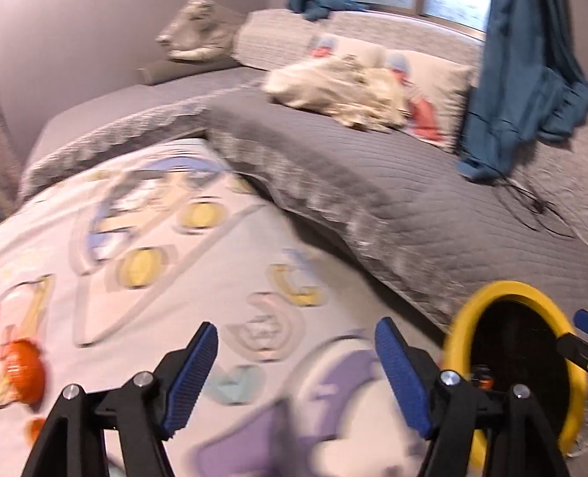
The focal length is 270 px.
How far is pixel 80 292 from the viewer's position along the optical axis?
0.684 ft

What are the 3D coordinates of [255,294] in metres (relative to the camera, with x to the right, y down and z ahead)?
(-0.032, 0.047, 0.224)

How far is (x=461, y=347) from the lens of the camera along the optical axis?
0.221 meters

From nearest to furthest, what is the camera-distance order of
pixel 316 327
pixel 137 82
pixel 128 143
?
pixel 316 327
pixel 128 143
pixel 137 82

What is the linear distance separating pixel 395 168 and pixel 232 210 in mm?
526

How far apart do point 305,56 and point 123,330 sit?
1.586 meters

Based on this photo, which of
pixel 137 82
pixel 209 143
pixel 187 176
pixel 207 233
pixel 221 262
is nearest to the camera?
pixel 221 262

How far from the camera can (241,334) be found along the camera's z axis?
19.6 centimetres

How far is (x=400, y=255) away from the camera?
0.649 m

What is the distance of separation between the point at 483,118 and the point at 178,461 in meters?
1.160

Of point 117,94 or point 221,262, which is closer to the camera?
point 221,262

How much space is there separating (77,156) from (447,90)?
4.800 ft

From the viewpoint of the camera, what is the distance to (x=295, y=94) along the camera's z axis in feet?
2.908

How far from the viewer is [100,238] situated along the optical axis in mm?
259

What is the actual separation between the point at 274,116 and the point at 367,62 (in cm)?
50.7

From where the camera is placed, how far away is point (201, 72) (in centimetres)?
153.6

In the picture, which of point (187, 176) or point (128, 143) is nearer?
point (187, 176)

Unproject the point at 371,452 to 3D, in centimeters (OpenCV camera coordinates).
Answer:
(5.3, 14.4, 13.5)

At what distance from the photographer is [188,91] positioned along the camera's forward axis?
1181mm

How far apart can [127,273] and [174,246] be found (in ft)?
0.186

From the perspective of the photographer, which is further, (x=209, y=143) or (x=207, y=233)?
(x=209, y=143)

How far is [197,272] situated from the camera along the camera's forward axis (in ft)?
0.769

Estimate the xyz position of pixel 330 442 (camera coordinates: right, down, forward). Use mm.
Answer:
(24, 134, 140)
